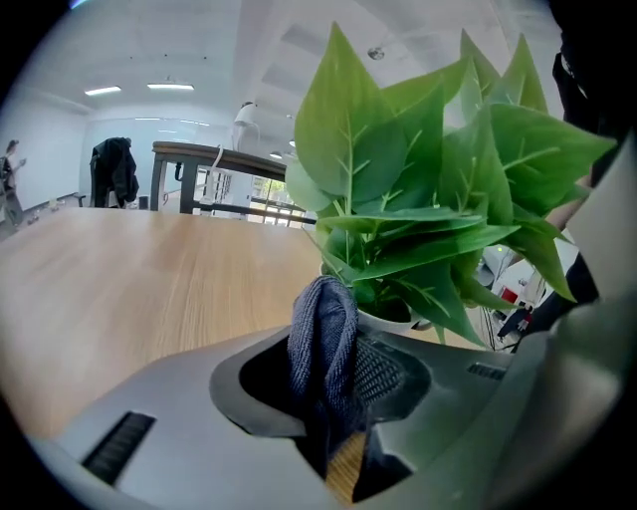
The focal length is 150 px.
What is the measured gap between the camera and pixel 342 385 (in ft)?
0.24

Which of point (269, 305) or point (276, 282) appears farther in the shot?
point (276, 282)

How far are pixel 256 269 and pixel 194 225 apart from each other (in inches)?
11.48

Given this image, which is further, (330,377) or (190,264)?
(190,264)

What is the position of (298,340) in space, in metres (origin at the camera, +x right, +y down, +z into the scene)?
(-0.011, 0.049, 0.078)

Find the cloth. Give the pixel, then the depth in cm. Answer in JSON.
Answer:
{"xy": [320, 338], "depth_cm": 8.8}

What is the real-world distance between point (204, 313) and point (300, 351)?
146mm

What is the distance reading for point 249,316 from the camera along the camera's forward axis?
0.561 ft

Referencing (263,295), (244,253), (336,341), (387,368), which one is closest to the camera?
(387,368)

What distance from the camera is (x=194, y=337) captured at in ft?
0.39

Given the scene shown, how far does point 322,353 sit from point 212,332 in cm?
12.8

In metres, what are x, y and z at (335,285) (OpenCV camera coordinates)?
(0.012, 0.021, 0.095)

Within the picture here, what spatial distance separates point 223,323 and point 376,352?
0.535 feet

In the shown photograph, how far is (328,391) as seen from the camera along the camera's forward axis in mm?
72

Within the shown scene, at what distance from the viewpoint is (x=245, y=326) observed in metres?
0.16

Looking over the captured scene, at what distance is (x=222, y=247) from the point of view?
0.31 meters

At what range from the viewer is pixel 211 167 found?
1.591 ft

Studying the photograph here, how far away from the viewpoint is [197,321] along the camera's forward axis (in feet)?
0.45
